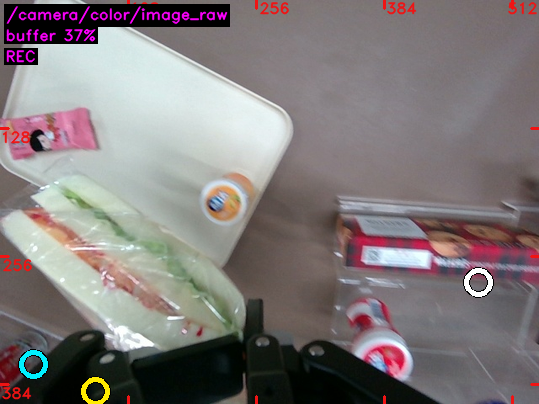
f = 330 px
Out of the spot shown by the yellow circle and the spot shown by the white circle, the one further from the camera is the spot shown by the white circle.
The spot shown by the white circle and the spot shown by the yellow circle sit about 20.4 in from each other.
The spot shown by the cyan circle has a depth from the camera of 20.9 in.
